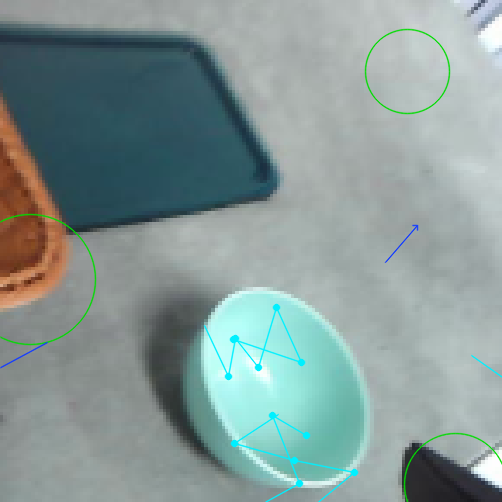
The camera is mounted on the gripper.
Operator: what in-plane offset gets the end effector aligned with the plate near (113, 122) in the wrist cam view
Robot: left by 34 millimeters, up by 26 millimeters
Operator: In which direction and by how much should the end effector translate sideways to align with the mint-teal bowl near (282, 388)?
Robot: right by 80 millimeters
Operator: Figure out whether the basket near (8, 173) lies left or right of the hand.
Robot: left
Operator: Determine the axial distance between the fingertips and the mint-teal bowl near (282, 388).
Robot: about 286 millimeters
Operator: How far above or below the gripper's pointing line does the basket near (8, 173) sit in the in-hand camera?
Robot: up by 15 millimeters
